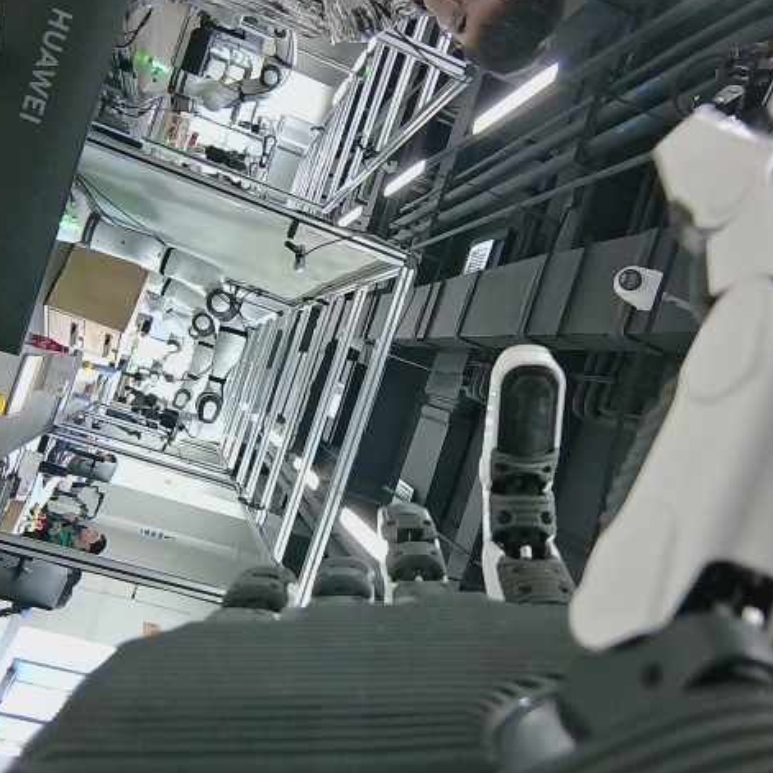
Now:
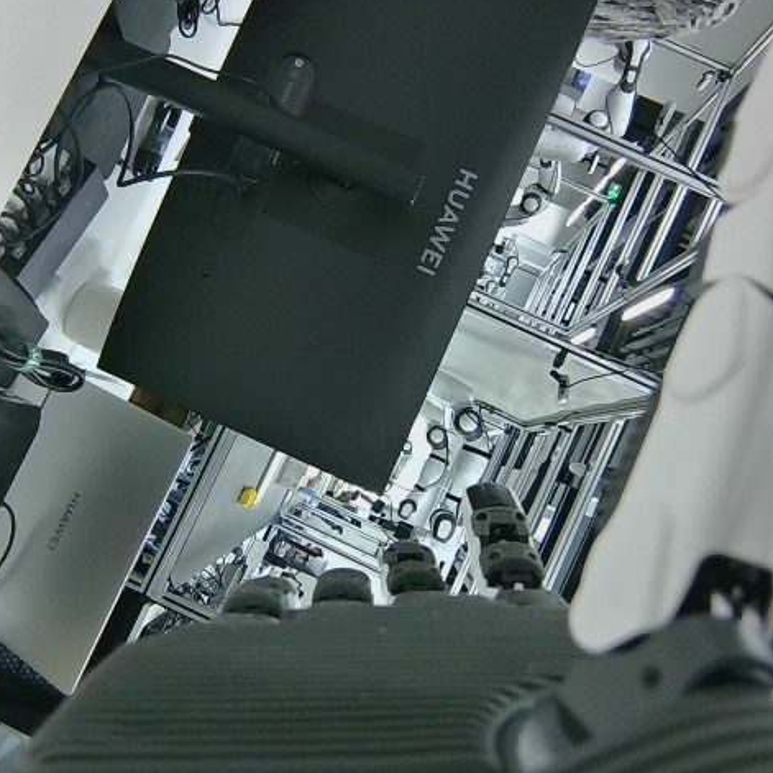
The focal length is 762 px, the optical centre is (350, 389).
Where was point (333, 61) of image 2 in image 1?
out of view
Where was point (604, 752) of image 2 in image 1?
on the gripper
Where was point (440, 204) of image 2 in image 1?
[35, 46]
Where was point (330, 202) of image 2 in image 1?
out of view
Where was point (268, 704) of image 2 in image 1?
on the gripper
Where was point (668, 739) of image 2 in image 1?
on the gripper
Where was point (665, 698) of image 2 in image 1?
on the gripper
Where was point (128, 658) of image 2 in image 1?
on the gripper
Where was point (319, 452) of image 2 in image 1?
out of view
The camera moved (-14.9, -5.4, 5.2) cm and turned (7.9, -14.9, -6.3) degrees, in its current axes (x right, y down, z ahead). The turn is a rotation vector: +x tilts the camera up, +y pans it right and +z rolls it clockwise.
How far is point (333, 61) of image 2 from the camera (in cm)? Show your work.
Same point in image 1: out of view, so can't triangulate
Estimated depth ≈ 74.5 cm
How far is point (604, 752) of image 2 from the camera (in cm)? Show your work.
Same point in image 1: it moves with the camera, so can't triangulate
Estimated depth ≈ 7.2 cm
